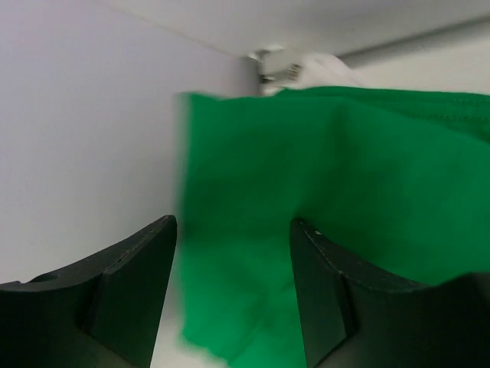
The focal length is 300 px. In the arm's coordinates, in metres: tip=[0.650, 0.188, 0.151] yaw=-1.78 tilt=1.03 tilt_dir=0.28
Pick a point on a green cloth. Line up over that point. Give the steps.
Green cloth: pixel (385, 169)
Where the gripper would land: (234, 222)
Gap right in the picture ~ 0.066 m
Gap up in the picture ~ 0.026 m
Picture right, in the arm's axes = (cos(yaw), sin(yaw)) = (cos(-1.78), sin(-1.78)) = (-0.208, -0.978)
Picture up, in the arm's axes = (-sin(yaw), cos(yaw)) = (0.978, -0.208)
Move = gap right * picture right + gap up * picture up = 0.066 * (-0.208, -0.978) + 0.026 * (0.978, -0.208) = (0.012, -0.070) m
New position = tip + move = (0.650, 0.188) + (0.012, -0.070) = (0.662, 0.118) m
Length of the move = sqrt(0.012**2 + (-0.070)**2) = 0.071 m
Lined up before moving (within 0.02 m)? 0.071 >= 0.02, so no
